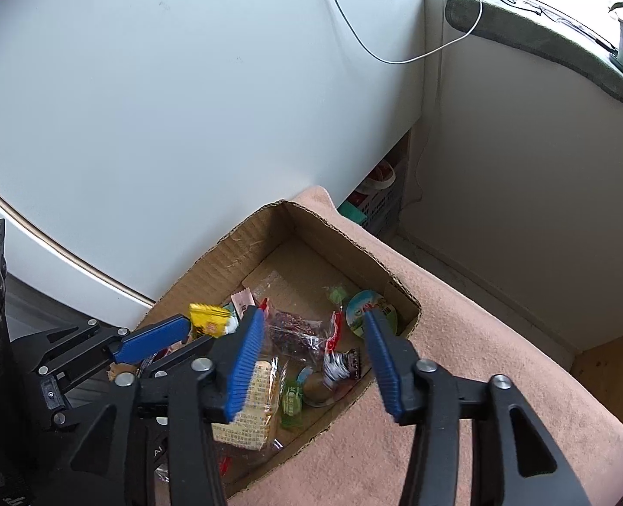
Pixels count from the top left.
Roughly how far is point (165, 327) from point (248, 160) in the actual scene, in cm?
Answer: 17.9 cm.
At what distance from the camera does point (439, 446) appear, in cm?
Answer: 4.3 cm.
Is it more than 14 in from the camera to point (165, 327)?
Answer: Nope.
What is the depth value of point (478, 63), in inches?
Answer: 12.6 in.
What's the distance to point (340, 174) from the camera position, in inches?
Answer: 15.9 in.
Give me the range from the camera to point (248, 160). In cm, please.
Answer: 25.3 cm.
